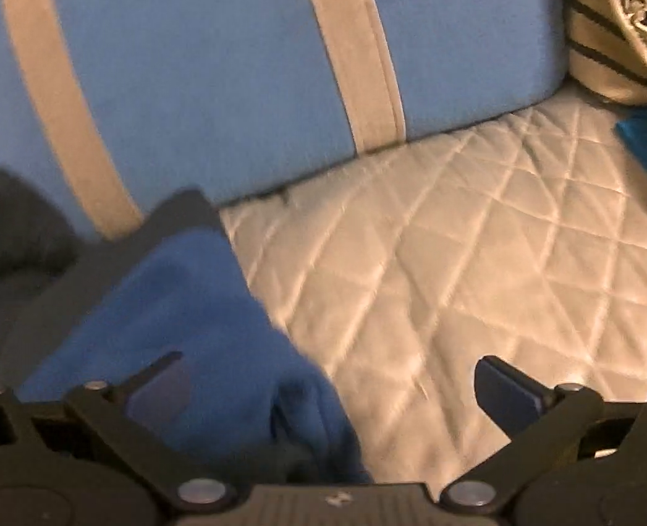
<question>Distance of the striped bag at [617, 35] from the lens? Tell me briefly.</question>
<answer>The striped bag at [617, 35] is at a depth of 28 cm.</answer>
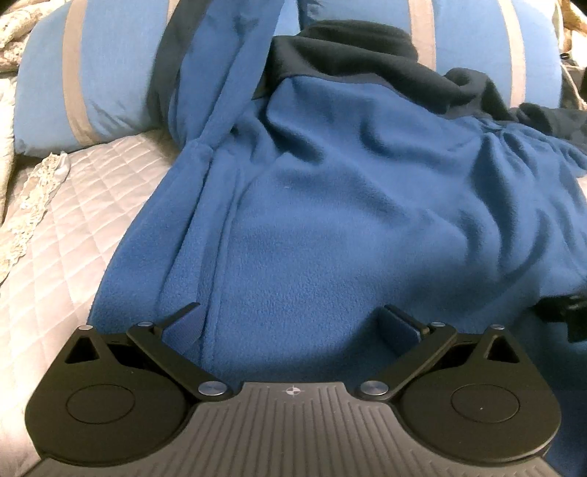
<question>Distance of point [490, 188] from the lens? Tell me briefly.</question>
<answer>Point [490, 188] is at a depth of 21 cm.</answer>
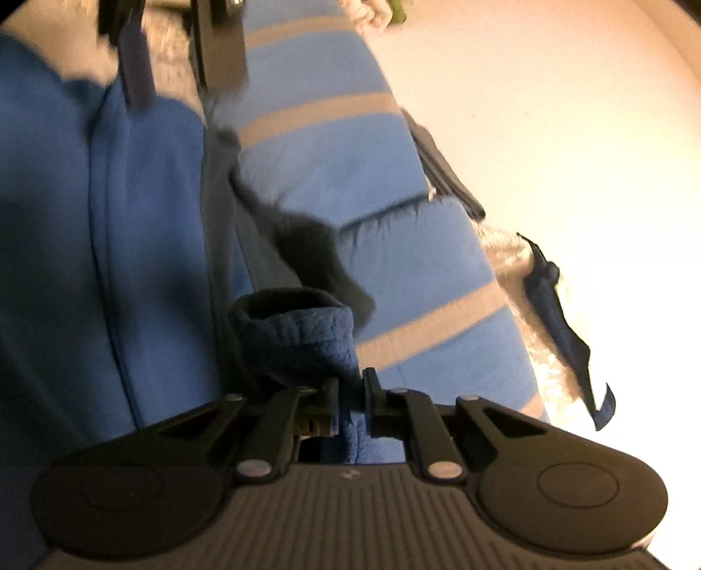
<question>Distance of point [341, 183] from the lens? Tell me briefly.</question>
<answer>Point [341, 183] is at a depth of 47 cm.</answer>
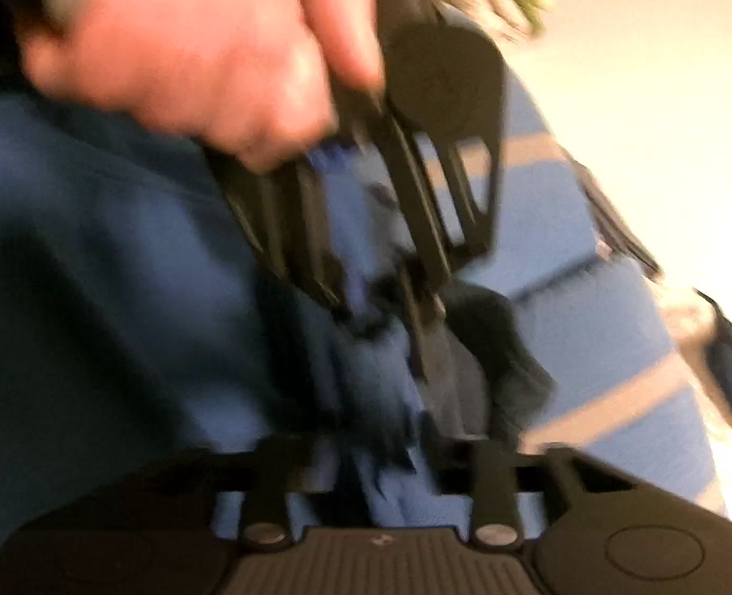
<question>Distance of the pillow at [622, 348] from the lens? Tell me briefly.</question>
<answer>The pillow at [622, 348] is at a depth of 43 cm.</answer>
